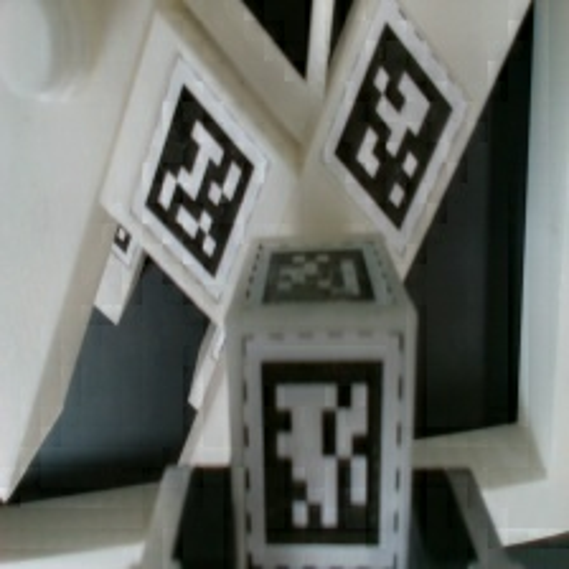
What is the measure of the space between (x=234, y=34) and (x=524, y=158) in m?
0.151

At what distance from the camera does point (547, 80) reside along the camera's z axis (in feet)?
0.560

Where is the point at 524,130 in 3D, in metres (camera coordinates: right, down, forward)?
(0.110, -0.039, 0.188)

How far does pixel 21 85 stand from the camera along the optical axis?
3.33 inches

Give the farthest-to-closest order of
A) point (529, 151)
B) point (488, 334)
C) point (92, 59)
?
point (488, 334) → point (529, 151) → point (92, 59)

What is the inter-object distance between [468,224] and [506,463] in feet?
0.212

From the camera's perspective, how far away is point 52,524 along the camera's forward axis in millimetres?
215

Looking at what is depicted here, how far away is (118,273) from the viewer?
0.176 meters

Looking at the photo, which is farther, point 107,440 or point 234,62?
point 107,440

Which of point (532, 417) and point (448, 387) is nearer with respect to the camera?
point (532, 417)

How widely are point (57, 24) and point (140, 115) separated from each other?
0.86 inches

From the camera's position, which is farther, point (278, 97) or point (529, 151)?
point (529, 151)

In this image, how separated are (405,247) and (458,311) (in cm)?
11.0

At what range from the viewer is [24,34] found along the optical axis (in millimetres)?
81

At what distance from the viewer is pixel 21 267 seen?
105 millimetres

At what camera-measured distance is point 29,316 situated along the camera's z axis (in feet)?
0.353

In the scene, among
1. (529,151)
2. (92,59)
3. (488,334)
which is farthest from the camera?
(488,334)

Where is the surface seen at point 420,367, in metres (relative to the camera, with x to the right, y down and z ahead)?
(0.070, 0.026, 0.212)

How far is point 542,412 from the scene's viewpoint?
18.6 cm

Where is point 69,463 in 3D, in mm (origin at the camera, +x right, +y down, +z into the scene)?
(-122, 58, 225)

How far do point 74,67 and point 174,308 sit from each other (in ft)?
0.402

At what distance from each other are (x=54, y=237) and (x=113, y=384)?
4.85 inches

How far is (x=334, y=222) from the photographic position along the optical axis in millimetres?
110
